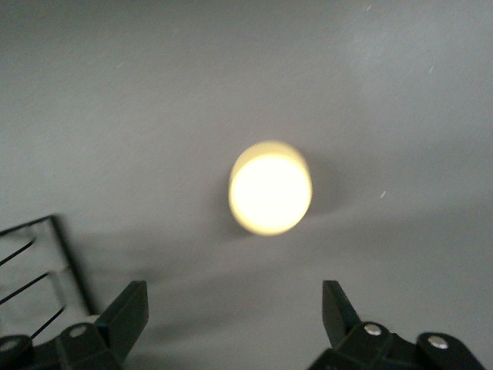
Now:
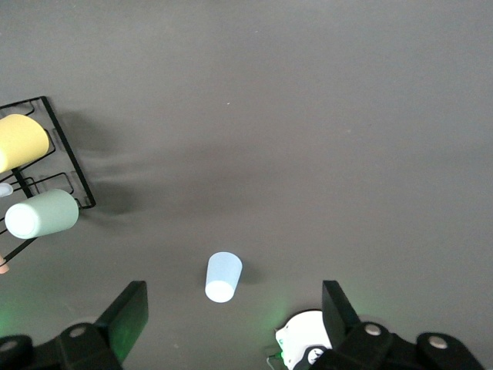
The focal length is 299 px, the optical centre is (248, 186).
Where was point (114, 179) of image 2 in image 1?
[170, 348]
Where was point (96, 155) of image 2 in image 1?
hidden
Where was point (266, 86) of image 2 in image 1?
[448, 158]
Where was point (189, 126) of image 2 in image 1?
[311, 239]
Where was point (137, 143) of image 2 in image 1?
[216, 280]
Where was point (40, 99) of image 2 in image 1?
[46, 220]
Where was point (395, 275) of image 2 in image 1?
out of view
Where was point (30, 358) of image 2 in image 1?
on the gripper
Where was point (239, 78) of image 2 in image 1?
[401, 148]
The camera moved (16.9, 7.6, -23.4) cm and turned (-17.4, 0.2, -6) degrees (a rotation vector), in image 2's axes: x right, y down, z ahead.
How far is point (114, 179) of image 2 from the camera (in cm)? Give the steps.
Match in image 1: (170, 348)
Lens distortion: small
With the camera's turn undone = (170, 348) rotated by (17.4, -0.2, 6) degrees = (166, 237)
Parallax in y = 237 − 179 = 58 px
Pixels from centre = 237 − 186 = 51 px
Depth = (focal length × move down − pixels from centre × move ahead) ÷ parallax = (299 × 7.6 − 51 × (-23.4)) ÷ 58 = (2272.4 − (-1193.4)) ÷ 58 = 3465.8 ÷ 58 = 59.8 cm
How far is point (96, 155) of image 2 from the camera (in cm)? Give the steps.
Match in image 1: hidden, so can't triangulate
Depth by eye ≈ 57.3 cm
